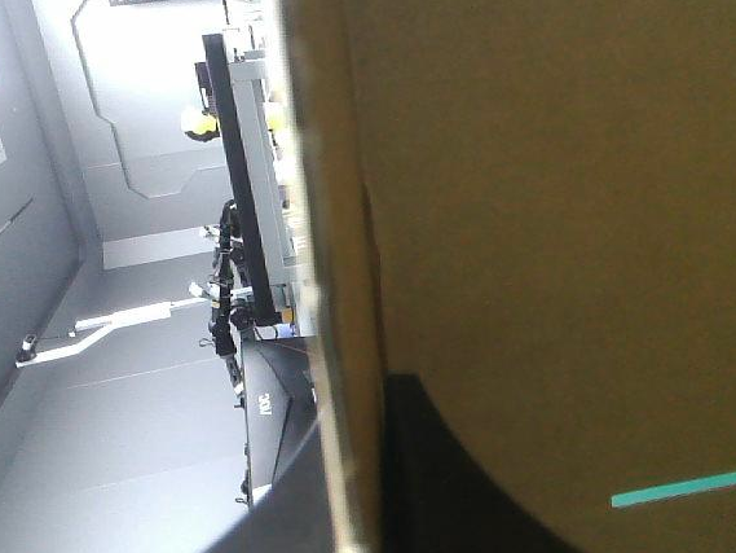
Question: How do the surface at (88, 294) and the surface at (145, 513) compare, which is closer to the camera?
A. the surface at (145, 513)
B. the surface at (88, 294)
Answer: A

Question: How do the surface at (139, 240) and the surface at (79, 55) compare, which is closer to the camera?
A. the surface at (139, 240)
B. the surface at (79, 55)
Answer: B

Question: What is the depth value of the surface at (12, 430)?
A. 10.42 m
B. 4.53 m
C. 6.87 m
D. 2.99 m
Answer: D

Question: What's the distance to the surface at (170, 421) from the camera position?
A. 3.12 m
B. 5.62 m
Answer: A

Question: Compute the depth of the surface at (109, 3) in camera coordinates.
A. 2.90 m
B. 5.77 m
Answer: A

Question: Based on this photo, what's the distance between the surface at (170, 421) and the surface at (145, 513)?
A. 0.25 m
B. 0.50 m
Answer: B

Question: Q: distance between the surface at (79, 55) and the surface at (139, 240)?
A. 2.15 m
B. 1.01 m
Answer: B

